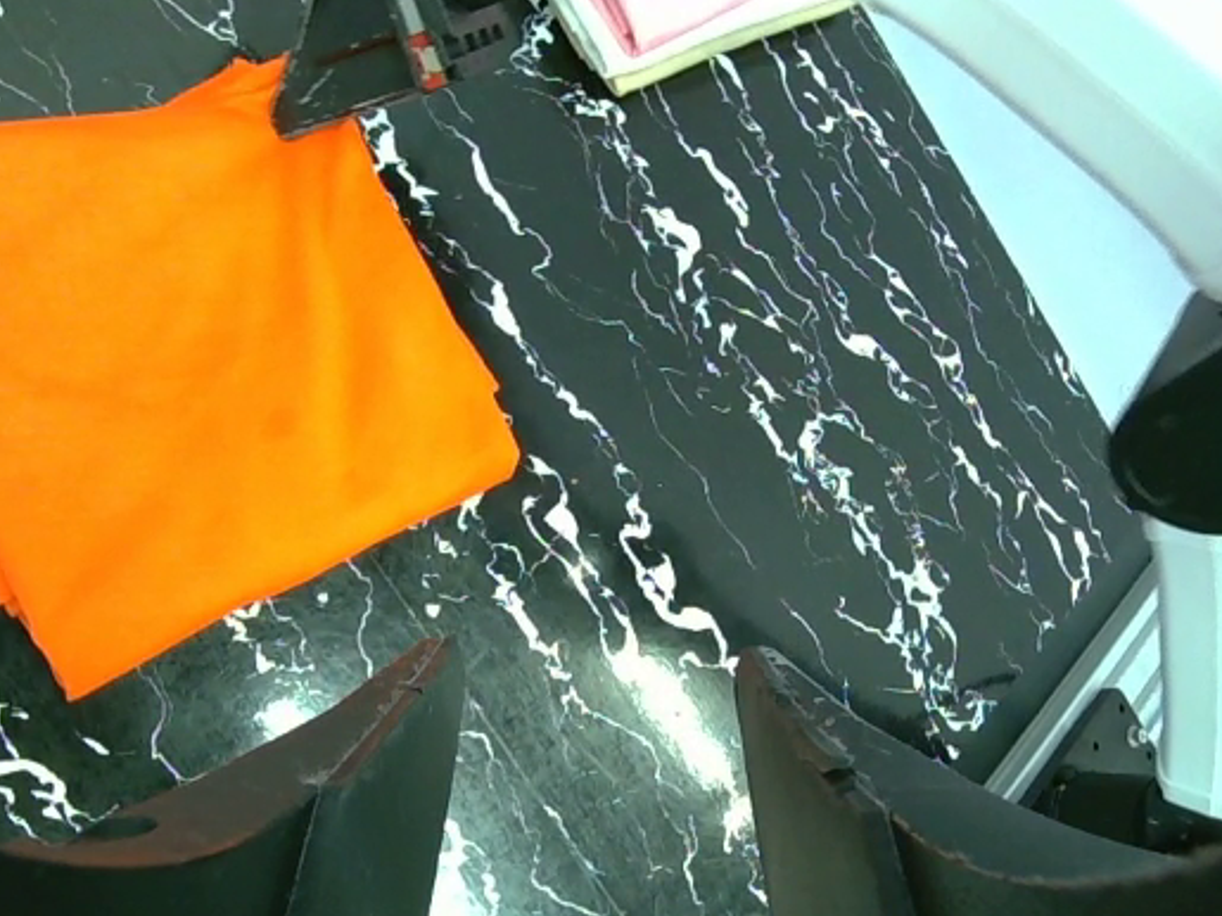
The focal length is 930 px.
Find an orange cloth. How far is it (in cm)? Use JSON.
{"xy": [167, 354], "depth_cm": 36.0}
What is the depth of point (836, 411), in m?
0.557
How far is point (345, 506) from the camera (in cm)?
38.1
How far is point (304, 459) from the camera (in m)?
0.376
